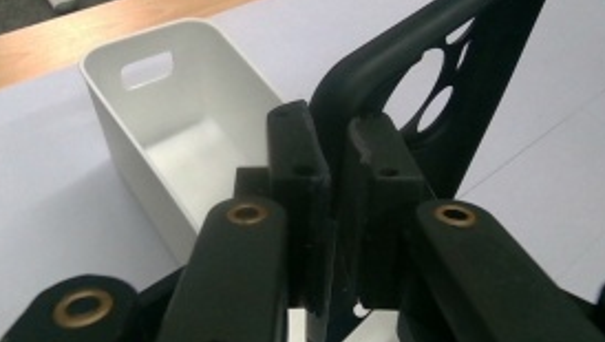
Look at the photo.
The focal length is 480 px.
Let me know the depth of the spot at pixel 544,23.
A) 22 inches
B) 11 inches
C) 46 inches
A) 22 inches
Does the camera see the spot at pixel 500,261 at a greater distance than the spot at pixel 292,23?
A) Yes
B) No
B) No
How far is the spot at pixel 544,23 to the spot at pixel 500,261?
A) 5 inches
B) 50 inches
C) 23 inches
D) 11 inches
C) 23 inches
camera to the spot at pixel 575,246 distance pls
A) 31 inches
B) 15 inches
B) 15 inches
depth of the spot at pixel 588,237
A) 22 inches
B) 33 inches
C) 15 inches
C) 15 inches
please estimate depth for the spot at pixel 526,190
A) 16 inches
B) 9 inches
A) 16 inches
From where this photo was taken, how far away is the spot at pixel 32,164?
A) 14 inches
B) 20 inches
A) 14 inches
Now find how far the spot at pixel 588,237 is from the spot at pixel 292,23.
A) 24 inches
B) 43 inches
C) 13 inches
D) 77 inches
C) 13 inches
